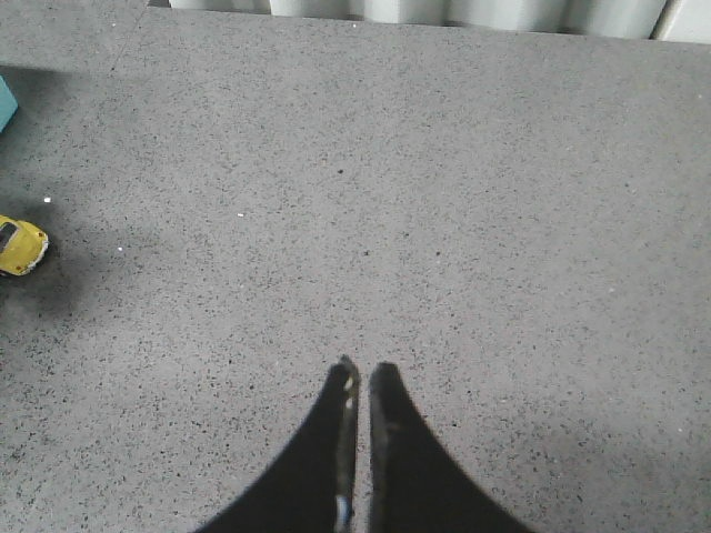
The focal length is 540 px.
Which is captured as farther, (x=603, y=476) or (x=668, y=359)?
(x=668, y=359)

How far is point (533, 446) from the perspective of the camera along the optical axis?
1.224ft

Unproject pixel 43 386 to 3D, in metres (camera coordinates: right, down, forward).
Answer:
(-0.234, 0.098, 0.407)

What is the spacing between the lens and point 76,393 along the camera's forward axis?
40.4 cm

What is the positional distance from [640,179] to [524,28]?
224 mm

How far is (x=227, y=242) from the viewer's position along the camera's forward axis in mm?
469

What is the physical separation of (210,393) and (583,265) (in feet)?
1.011

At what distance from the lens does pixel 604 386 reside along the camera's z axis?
0.392m

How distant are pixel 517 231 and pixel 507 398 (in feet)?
0.474

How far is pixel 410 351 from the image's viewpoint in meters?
0.411

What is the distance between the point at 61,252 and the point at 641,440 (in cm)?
47.4

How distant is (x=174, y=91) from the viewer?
1.863 ft

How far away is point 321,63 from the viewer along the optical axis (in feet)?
1.906

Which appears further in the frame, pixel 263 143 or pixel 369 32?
pixel 369 32

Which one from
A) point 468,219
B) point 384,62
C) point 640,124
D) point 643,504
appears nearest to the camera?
point 643,504

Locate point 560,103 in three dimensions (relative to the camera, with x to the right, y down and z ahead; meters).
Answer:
(0.196, -0.147, 0.534)

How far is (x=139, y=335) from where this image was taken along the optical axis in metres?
0.427
